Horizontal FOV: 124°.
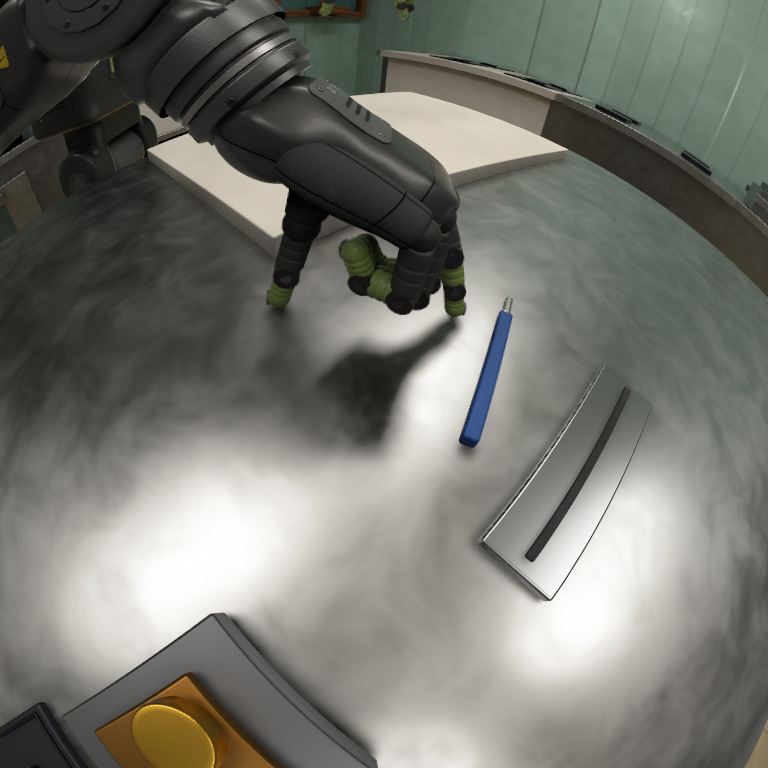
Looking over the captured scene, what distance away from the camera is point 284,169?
0.106 metres

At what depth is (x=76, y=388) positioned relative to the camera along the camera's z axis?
0.179 metres

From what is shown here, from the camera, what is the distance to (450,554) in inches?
6.01

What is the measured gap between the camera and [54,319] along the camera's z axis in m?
0.211

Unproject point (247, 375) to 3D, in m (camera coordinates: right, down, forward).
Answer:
(-0.080, -0.005, 0.198)

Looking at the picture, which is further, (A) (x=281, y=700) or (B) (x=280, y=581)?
(B) (x=280, y=581)

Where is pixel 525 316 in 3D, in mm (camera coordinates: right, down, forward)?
(106, -51, 248)

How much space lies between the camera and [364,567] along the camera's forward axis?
147mm

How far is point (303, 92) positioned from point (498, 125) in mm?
633

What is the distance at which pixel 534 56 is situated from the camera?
161.1cm

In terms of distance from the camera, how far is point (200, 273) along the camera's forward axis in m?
0.247

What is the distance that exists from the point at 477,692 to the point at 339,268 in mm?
280

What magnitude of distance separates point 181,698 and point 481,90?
2.384 m

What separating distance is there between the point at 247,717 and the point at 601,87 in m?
2.959

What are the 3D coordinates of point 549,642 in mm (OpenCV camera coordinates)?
(81, 126, 128)

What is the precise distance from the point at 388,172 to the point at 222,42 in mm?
81

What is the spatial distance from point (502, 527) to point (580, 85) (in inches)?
112.88

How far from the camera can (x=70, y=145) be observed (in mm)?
368

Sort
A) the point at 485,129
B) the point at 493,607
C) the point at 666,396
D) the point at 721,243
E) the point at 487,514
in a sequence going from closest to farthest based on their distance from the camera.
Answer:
the point at 493,607
the point at 487,514
the point at 666,396
the point at 485,129
the point at 721,243

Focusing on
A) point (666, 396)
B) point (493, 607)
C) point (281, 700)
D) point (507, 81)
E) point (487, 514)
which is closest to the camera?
point (281, 700)

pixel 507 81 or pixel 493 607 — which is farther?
pixel 507 81

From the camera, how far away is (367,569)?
14.6cm
